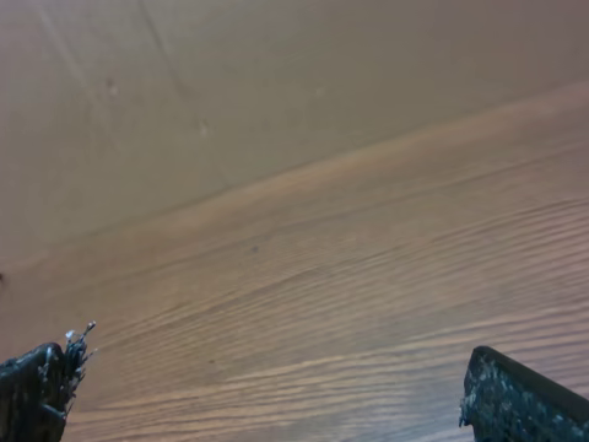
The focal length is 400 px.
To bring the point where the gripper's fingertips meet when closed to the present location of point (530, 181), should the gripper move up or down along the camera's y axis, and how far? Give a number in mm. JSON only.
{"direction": "up", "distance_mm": 79}

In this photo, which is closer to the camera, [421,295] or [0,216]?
[421,295]

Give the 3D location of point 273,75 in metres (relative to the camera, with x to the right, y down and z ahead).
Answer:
(-0.032, -0.215, 0.586)

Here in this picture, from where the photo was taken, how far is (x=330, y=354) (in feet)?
1.18

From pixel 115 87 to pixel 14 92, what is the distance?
16.0 centimetres

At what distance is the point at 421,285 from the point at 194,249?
322mm

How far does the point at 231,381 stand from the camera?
0.37m

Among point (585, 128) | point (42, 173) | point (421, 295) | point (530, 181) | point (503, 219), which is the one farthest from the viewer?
point (42, 173)

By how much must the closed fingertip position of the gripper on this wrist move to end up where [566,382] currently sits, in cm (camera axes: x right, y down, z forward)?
(19.2, 7.7, 18.8)

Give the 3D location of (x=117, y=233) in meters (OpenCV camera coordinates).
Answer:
(-0.316, 0.023, 0.694)

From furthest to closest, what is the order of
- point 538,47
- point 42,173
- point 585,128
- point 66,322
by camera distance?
1. point 42,173
2. point 538,47
3. point 66,322
4. point 585,128

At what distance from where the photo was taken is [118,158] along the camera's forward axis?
0.65 metres

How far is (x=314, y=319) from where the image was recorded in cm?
39.7

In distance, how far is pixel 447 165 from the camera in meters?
0.53

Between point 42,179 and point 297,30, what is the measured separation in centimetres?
49.6

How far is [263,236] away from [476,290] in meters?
0.27

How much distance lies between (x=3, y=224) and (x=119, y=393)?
510 mm

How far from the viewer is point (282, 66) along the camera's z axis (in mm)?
580

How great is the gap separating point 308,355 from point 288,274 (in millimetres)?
116

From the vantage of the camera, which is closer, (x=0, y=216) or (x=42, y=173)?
(x=42, y=173)

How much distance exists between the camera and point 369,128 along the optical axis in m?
0.64

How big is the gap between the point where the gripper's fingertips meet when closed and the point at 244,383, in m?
0.29

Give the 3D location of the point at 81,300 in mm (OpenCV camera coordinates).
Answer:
(-309, 115, 562)

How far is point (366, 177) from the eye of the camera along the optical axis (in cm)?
57.3

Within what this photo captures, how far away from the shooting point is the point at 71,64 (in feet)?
1.86

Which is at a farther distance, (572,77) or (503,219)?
(572,77)

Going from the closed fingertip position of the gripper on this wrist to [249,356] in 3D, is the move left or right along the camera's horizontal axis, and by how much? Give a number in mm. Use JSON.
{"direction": "left", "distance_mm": 39}
